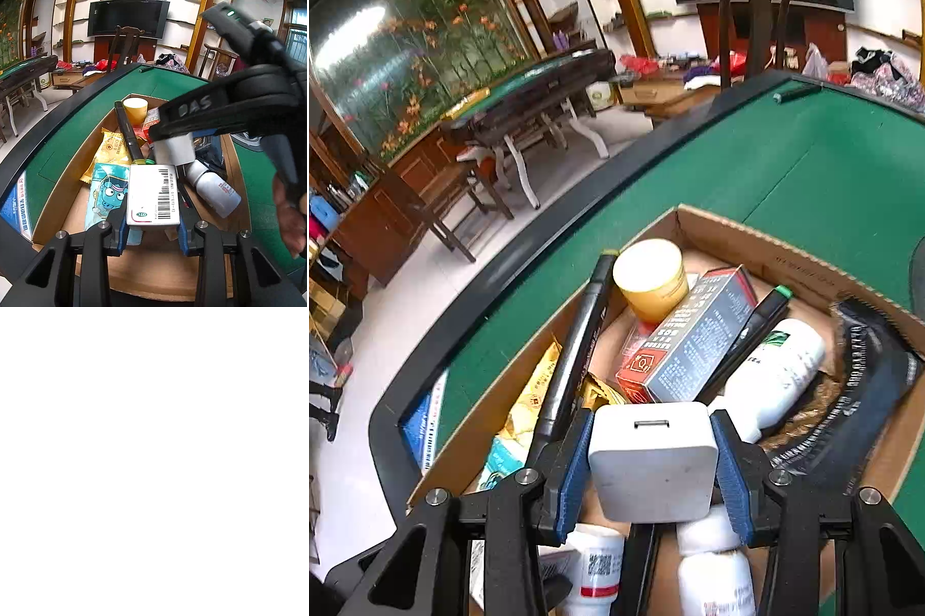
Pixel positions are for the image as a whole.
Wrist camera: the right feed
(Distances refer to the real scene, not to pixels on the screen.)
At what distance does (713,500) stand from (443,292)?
189.7cm

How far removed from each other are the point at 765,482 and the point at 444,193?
187.5 centimetres

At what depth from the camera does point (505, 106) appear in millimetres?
1172

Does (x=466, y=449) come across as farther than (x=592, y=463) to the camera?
Yes

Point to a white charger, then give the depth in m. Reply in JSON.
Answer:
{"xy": [655, 461], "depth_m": 0.092}

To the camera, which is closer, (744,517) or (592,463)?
(744,517)

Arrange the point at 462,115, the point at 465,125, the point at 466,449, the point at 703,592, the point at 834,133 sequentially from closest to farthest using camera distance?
the point at 703,592 → the point at 466,449 → the point at 834,133 → the point at 465,125 → the point at 462,115

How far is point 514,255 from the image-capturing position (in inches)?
11.82

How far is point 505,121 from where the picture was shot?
1220mm

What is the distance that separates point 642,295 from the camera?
16.8 cm

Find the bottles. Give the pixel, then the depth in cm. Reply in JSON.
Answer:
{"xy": [776, 370], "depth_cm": 13.2}

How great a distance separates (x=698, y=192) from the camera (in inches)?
10.91

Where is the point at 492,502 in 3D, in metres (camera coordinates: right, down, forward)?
(-0.033, 0.047, 0.063)

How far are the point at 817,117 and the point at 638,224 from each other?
1.079ft

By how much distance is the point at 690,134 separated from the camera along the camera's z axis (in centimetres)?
34.0

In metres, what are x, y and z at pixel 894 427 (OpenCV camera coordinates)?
(0.147, 0.061, 0.108)

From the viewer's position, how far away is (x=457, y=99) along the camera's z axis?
6.565 feet

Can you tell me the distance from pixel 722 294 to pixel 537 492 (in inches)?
5.06

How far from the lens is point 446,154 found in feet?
6.939
